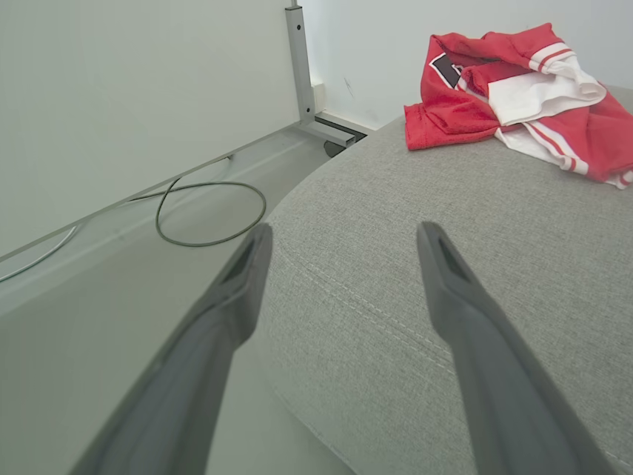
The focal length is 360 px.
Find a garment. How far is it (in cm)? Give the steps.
Location: (508, 90)
Edge pixels: (423, 76), (631, 115)
Span in the image = √((631 − 423)² + (115 − 76)²) = 212 px
Real span ≈ 19.0 cm
Distance from the camera = focal length × real span ÷ span in the image = 360 × 19.0 ÷ 212 = 32.3 cm
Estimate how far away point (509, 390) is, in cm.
6.4
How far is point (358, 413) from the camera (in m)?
0.254
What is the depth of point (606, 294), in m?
0.214
